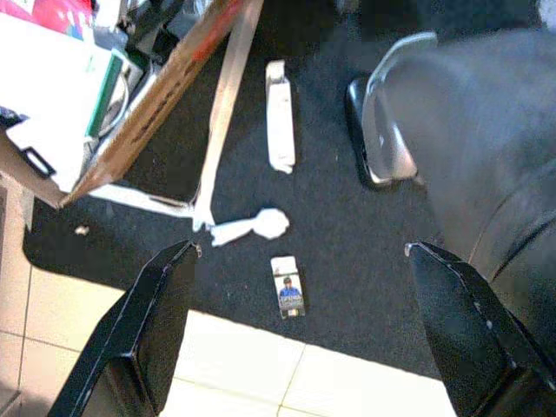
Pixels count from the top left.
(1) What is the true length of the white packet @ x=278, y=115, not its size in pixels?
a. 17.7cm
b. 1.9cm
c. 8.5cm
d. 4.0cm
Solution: a
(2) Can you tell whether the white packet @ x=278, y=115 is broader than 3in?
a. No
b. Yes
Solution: a
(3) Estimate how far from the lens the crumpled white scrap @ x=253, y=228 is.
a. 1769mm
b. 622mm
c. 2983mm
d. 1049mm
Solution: b
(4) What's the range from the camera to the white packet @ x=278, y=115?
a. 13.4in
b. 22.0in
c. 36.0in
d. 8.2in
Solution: b
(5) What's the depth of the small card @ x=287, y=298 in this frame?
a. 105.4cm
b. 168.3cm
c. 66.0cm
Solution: c
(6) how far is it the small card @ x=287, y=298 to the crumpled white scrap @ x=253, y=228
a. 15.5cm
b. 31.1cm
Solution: a
